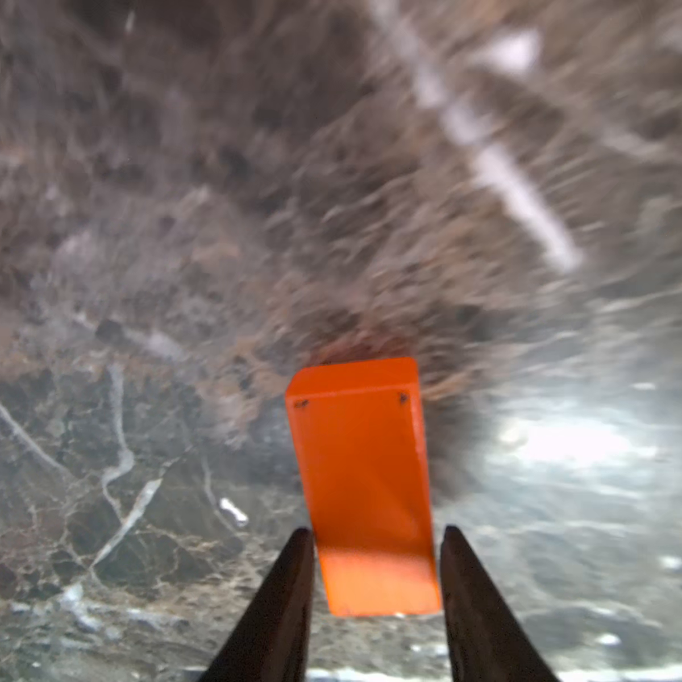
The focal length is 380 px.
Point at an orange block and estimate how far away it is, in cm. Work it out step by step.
Pixel: (354, 406)
Edges: (305, 496), (428, 484)
Size in the image = sqrt((428 - 305)^2 + (496 - 484)^2) = 124 px
Physical size: about 2.9 cm
Distance = focal length * physical size / size in the image = 380 * 2.9 / 124 = 8.9 cm
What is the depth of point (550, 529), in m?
0.105
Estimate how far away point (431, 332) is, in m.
0.091
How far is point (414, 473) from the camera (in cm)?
8.5
